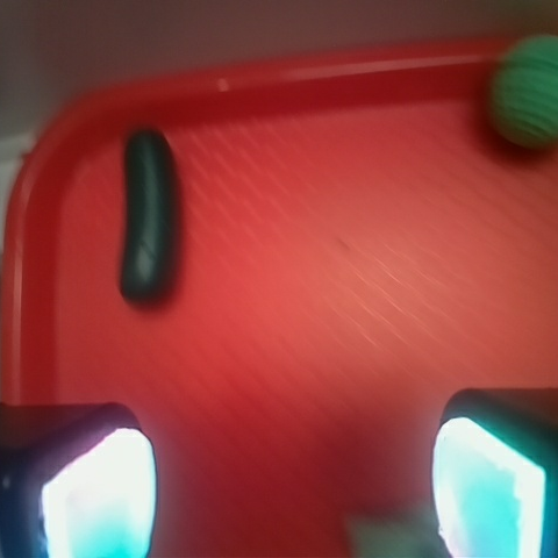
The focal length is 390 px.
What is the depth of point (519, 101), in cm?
13.6
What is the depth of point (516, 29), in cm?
15.6
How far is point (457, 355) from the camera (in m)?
0.149
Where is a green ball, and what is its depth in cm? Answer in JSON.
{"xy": [546, 88], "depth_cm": 12.9}
